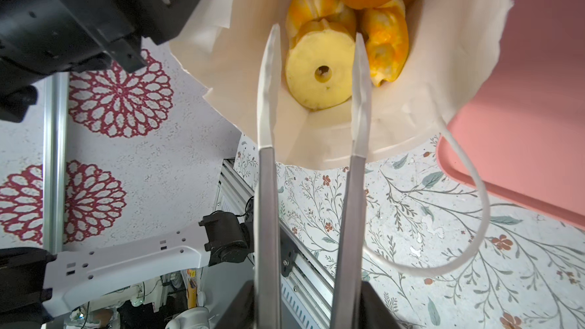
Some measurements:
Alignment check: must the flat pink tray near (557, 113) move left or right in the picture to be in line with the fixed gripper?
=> left
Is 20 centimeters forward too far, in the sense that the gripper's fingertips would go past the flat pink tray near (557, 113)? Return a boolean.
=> True
